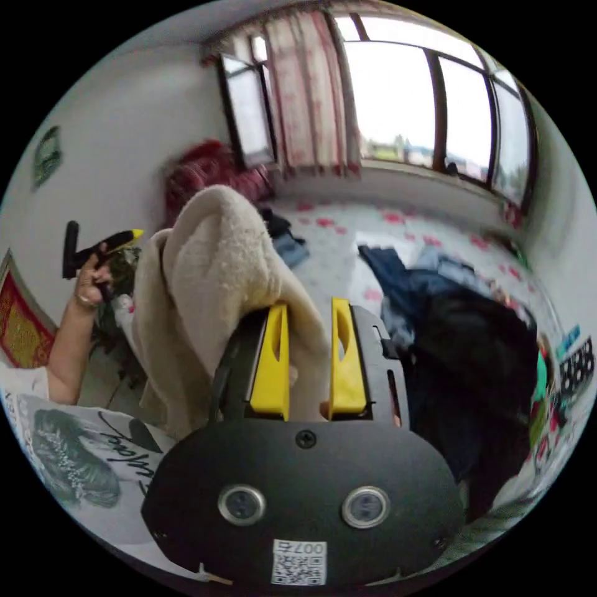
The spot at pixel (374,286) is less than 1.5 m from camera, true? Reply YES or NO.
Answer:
YES
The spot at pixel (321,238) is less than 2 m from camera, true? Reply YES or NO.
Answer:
YES
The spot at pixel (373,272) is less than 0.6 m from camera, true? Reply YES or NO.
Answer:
NO
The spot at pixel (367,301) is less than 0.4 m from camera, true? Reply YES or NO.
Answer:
NO
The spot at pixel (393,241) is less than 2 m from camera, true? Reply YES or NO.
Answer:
YES
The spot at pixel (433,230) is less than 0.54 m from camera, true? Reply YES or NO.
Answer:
NO
